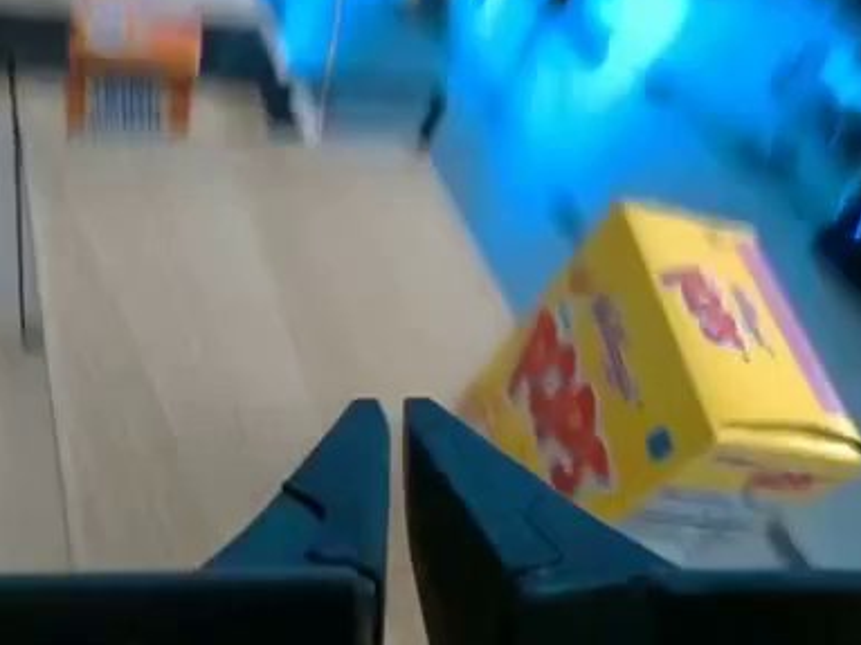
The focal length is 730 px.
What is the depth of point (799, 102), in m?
2.955
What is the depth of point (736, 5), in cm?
326.8
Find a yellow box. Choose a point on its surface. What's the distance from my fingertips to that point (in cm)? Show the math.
Where the fingertips would meet: pixel (404, 426), depth: about 10.9 cm
Yellow box: pixel (653, 394), depth: about 16.2 cm
Ahead = object depth - fingertip depth = 16.2 - 10.9 = 5.3 cm
Right of the fingertips: about 6.1 cm
Down from the fingertips: about 0.2 cm
Distance = sqrt(ahead^2 + right^2 + down^2) = sqrt(5.3^2 + 6.1^2 + 0.2^2) = 8.1 cm
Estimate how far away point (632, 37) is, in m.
3.035
